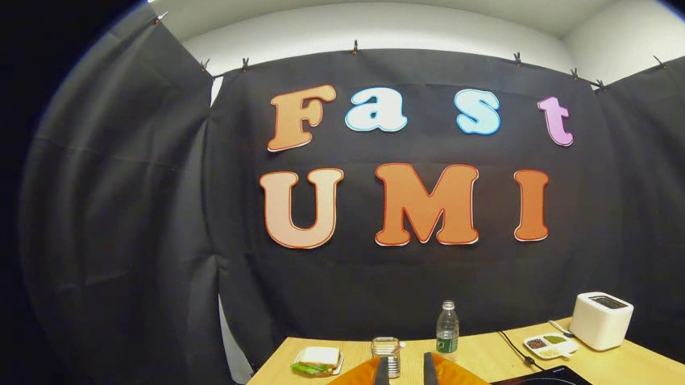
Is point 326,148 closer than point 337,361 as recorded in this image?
No

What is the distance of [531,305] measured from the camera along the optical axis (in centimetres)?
68.0

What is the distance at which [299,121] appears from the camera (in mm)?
969

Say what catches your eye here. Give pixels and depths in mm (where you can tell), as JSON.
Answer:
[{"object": "white toaster", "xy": [600, 320], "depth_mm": 324}, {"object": "water bottle", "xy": [447, 329]}, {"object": "wire basket", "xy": [385, 348]}, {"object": "small plate", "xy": [339, 363], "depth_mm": 545}]

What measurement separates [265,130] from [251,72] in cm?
39.6

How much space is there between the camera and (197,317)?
0.719 m

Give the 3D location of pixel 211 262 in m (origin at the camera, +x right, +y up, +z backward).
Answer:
(-0.517, -0.275, -0.867)

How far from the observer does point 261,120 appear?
0.988 m

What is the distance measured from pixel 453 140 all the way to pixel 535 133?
0.348 metres

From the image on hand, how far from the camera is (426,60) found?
3.015ft

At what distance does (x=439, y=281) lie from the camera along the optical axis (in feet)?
2.574

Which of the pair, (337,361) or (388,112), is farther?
(388,112)

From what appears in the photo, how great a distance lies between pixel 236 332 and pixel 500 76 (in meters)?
1.589

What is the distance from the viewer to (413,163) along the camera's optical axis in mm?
859

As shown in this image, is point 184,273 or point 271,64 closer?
point 184,273

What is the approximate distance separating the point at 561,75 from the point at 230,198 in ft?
5.027

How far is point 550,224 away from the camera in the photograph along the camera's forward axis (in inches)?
28.17

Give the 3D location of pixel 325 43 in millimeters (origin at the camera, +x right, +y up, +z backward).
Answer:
(-129, 807, -1042)
